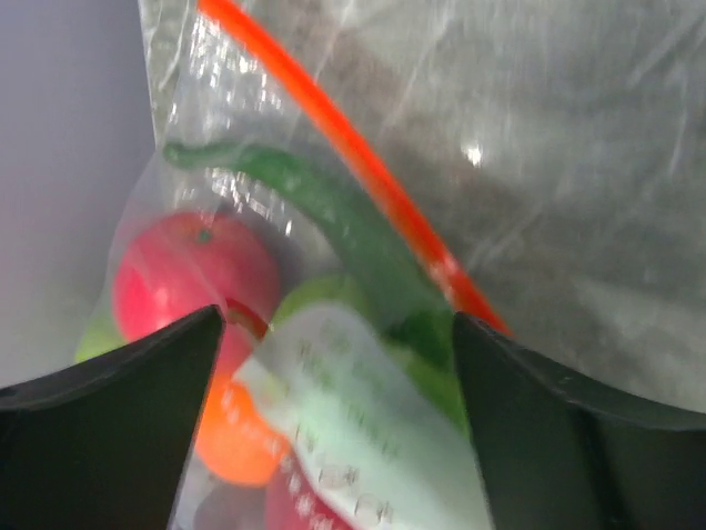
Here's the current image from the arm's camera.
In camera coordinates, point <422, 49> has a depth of 16.3cm.
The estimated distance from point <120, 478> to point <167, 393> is 2.4cm.
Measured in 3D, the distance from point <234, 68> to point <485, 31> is 11.2cm.
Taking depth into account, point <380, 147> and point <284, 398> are 11.0cm apart.
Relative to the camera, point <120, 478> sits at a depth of 8.8cm.
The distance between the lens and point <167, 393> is 10.9cm.
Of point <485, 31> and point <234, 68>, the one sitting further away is point <234, 68>.
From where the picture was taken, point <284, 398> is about 13.9cm away.
